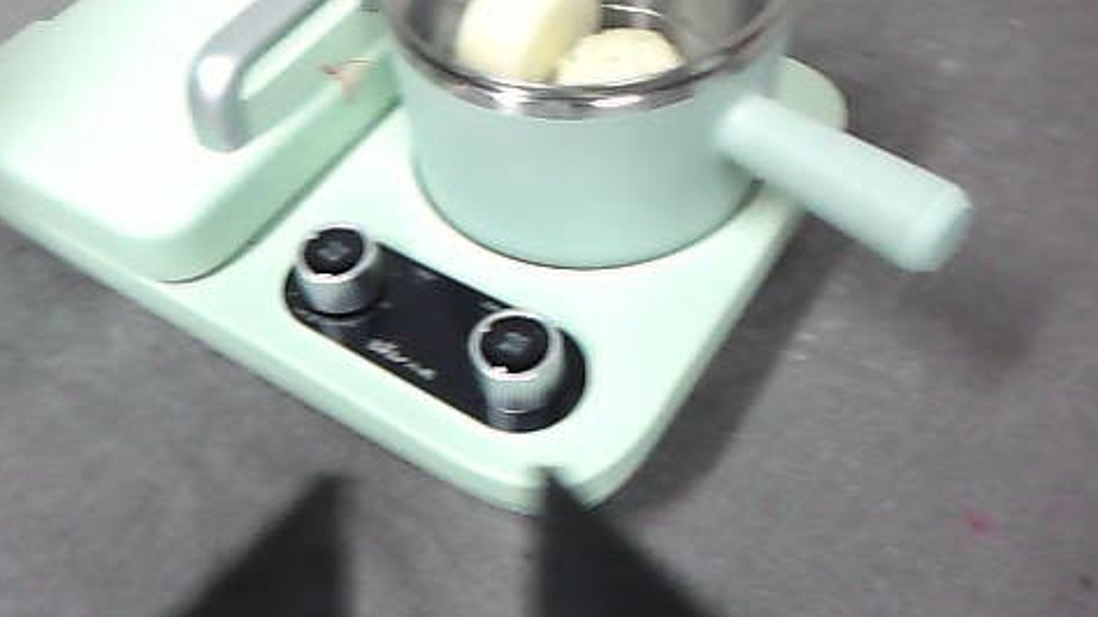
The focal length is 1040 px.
The handle at (892, 205) has a width of 3 cm.
The real-world length of the handle at (892, 205) comes to approximately 9 cm.
